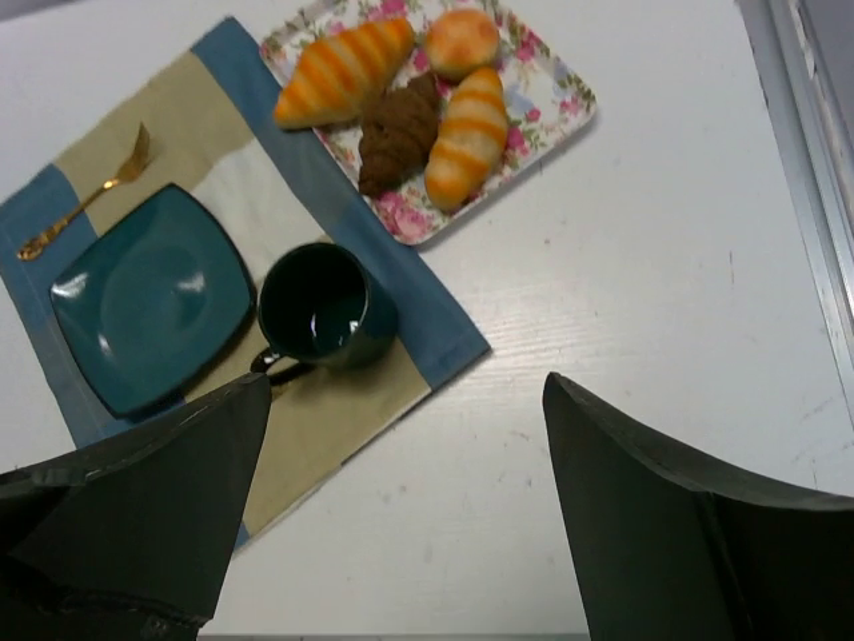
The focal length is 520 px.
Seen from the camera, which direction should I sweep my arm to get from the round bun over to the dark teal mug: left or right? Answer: Left.
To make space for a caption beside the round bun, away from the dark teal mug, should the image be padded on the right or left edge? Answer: Right.
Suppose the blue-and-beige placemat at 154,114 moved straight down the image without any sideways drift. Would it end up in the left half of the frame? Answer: Yes.
